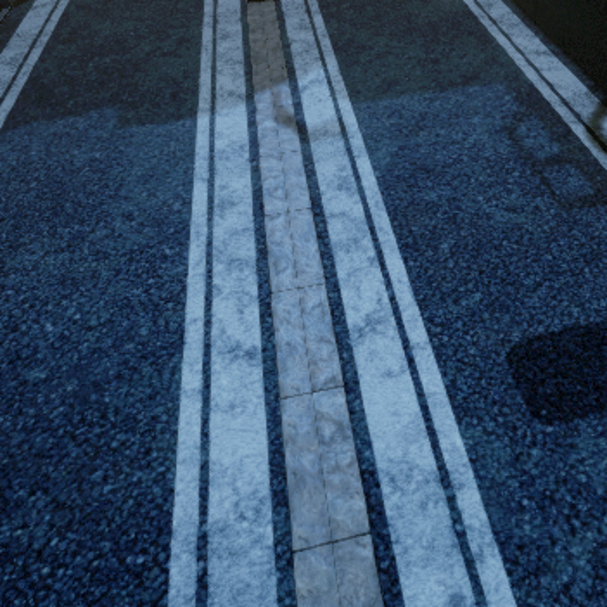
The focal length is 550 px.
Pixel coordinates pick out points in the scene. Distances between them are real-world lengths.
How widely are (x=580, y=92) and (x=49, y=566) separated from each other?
27.0 ft

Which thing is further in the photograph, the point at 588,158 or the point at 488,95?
the point at 488,95

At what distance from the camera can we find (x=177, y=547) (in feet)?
13.9

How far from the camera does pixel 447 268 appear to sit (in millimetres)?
5569

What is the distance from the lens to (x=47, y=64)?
33.4ft

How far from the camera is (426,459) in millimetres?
4288

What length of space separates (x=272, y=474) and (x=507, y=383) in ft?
6.79

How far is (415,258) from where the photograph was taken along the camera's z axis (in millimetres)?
5739

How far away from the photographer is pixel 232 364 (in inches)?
206

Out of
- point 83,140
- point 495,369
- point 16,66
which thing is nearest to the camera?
point 495,369

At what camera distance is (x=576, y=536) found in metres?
3.70

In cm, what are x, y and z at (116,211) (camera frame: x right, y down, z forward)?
(-215, -111, 705)

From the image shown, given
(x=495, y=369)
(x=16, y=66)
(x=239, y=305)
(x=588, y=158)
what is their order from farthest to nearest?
1. (x=16, y=66)
2. (x=588, y=158)
3. (x=239, y=305)
4. (x=495, y=369)

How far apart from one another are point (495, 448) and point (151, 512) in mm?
2631

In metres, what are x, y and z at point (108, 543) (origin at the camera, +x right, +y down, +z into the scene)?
(-1.33, 1.70, 4.37)

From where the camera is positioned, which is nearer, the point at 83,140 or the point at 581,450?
the point at 581,450

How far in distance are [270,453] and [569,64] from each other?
297 inches

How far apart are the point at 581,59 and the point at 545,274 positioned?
15.3 ft

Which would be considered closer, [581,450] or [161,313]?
[581,450]

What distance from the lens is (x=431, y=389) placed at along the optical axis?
468 centimetres

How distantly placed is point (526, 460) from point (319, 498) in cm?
160

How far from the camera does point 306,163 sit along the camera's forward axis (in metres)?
7.23

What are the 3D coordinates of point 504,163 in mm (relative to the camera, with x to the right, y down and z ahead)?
(2557, -1777, 6597)
